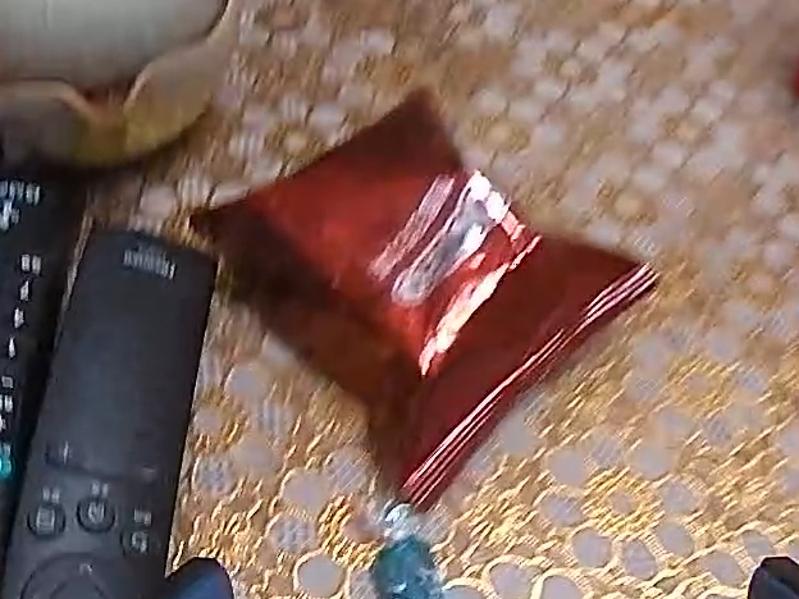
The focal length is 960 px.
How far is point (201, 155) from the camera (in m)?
0.29
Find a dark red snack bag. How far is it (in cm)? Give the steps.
Position in the image: (391, 261)
Opposite edges: (310, 164), (528, 386)
Size in the image = sqrt((528 - 310)**2 + (386 - 164)**2) = 311 px
Real size ~ 8.0 cm
Depth = focal length * real size / size in the image = 960 * 8.0 / 311 = 24.7 cm
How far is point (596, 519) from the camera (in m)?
0.24
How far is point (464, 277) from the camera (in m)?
0.23
